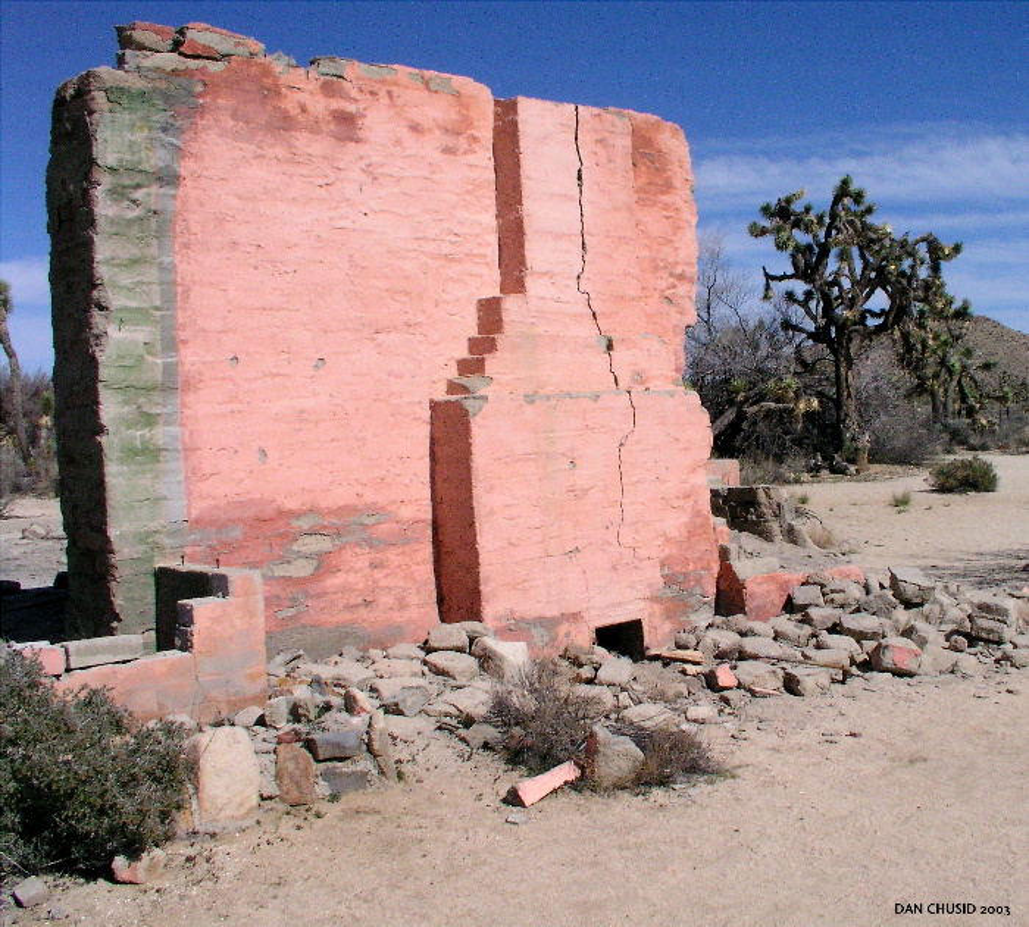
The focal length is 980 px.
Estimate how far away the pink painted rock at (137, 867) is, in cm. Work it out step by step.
Edge pixels: (111, 871), (167, 859)
Actual size: about 22.8 cm
Size in pixels = sqrt((167 - 111)^2 + (871 - 859)^2) = 57 px
Depth = focal length * actual size / size in pixels = 980 * 22.8 / 57 = 392.0 cm
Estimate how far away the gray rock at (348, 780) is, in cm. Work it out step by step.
Edge pixels: (318, 776), (371, 772)
Actual size: about 26.2 cm
Size in pixels = sqrt((371 - 318)^2 + (776 - 772)^2) = 53 px
Depth = focal length * actual size / size in pixels = 980 * 26.2 / 53 = 484.5 cm
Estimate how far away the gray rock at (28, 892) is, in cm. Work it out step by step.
Edge pixels: (14, 901), (46, 884)
Actual size: about 13.7 cm
Size in pixels = sqrt((46 - 14)^2 + (901 - 884)^2) = 36 px
Depth = focal length * actual size / size in pixels = 980 * 13.7 / 36 = 372.9 cm
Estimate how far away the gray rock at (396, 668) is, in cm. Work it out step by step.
Edge pixels: (370, 667), (423, 670)
Actual size: about 33.7 cm
Size in pixels = sqrt((423 - 370)^2 + (670 - 667)^2) = 53 px
Depth = focal length * actual size / size in pixels = 980 * 33.7 / 53 = 623.1 cm
